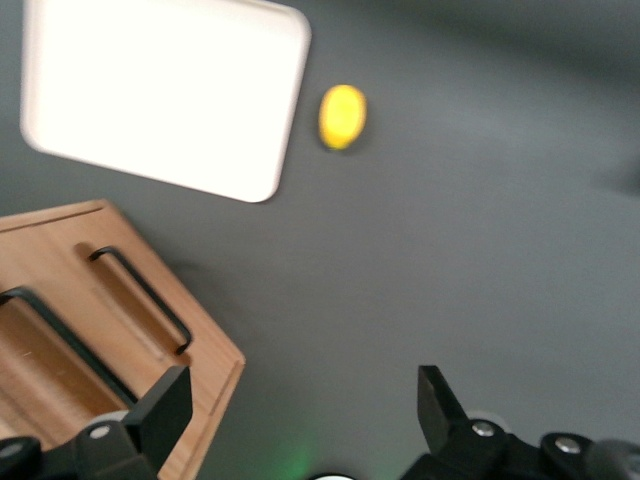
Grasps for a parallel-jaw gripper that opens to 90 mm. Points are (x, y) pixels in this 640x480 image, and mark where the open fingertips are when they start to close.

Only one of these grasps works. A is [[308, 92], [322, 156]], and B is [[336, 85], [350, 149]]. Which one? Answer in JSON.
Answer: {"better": "B", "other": "slips"}

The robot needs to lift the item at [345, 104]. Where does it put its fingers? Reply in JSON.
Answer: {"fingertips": [[316, 117], [368, 120]]}

